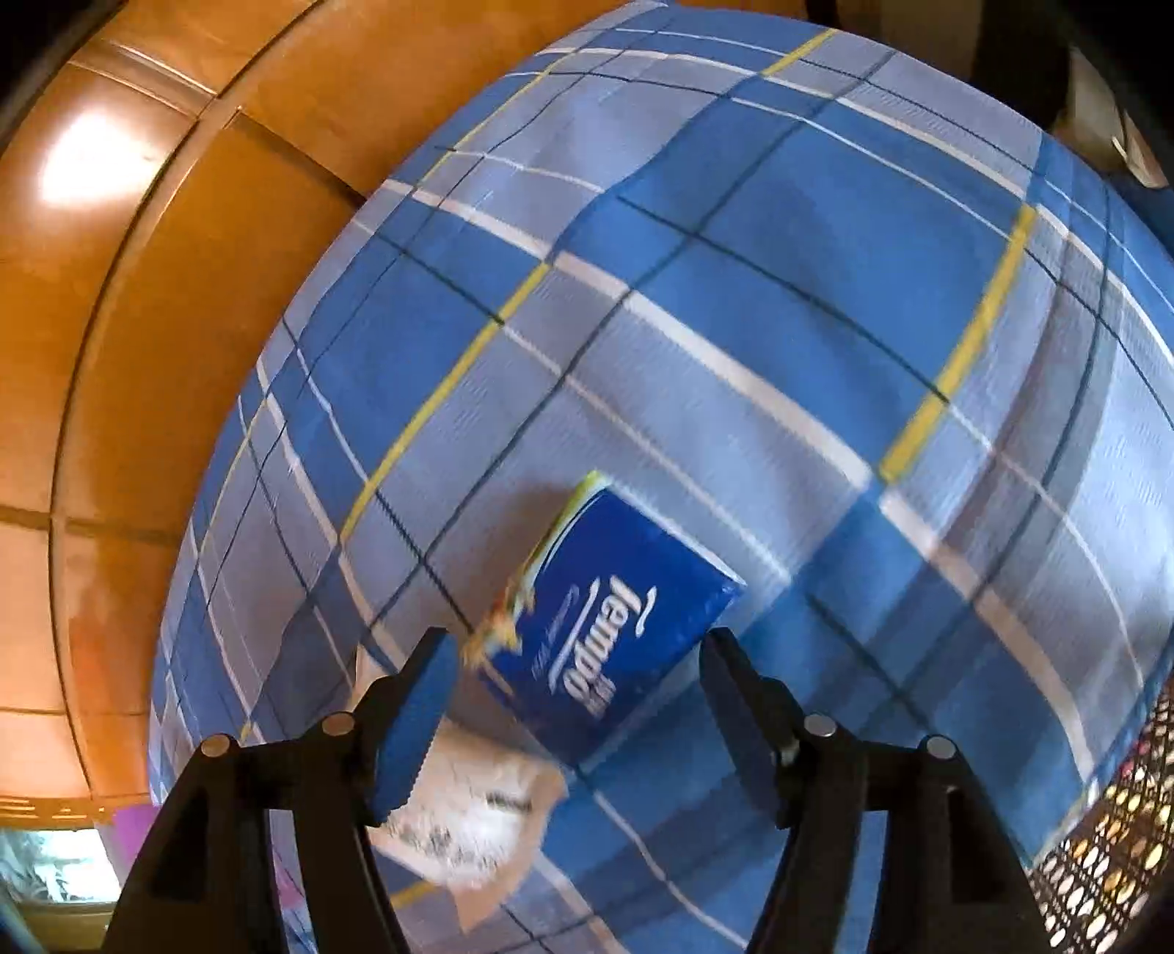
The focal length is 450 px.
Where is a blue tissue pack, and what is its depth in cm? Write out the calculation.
Location: (625, 594)
Opposite edges: (527, 561), (661, 679)
Apparent size = sqrt((661 - 527)^2 + (679 - 561)^2) = 179 px
True size ≈ 5.6 cm
Distance from the camera = focal length * true size / apparent size = 450 * 5.6 / 179 = 14.1 cm
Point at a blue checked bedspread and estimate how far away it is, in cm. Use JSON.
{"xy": [748, 266], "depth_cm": 15.2}
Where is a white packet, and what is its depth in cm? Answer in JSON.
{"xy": [470, 829], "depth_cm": 14.2}
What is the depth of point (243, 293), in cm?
27.1
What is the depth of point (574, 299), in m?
0.181
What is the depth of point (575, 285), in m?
0.182
